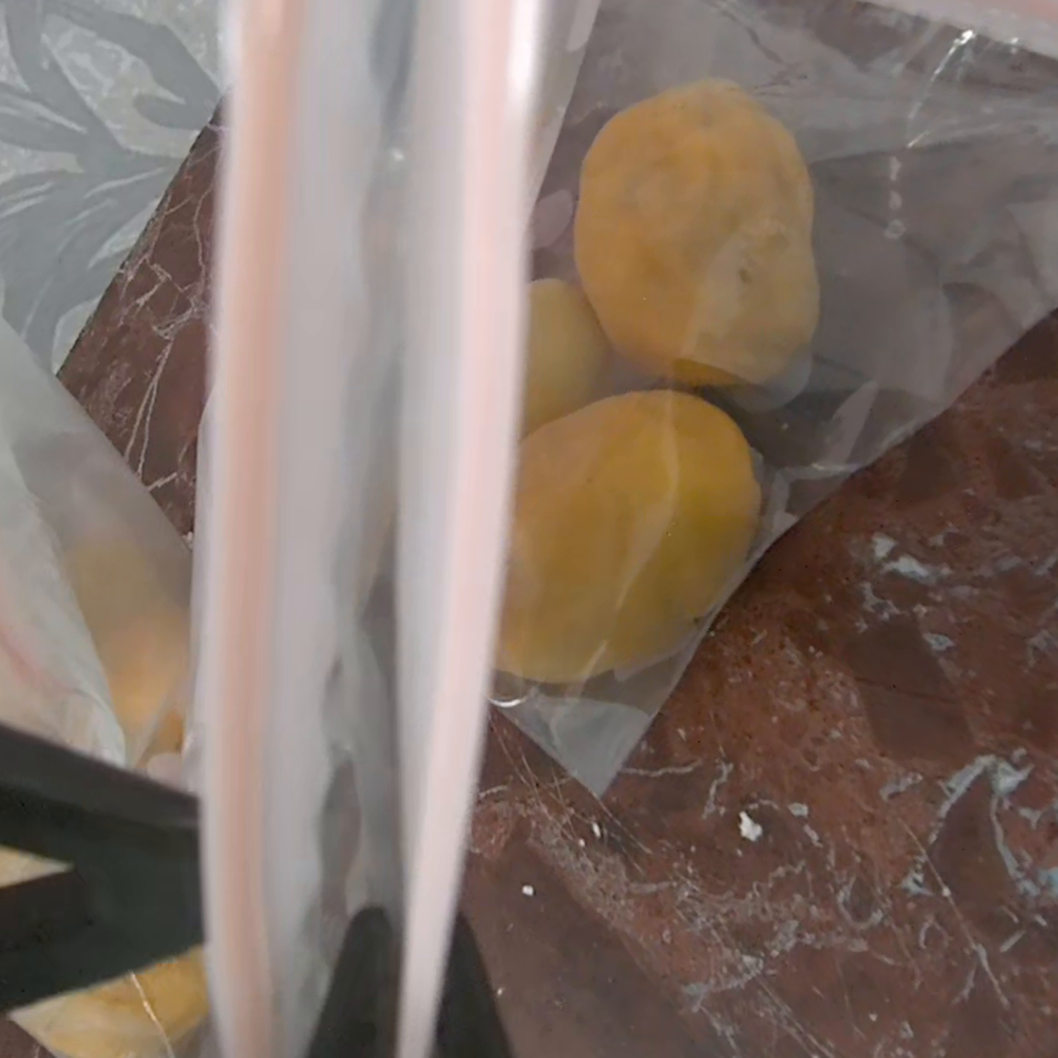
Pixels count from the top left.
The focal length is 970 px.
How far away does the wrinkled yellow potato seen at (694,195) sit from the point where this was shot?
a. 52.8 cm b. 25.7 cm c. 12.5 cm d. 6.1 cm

b.

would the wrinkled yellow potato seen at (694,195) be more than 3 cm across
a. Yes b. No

a.

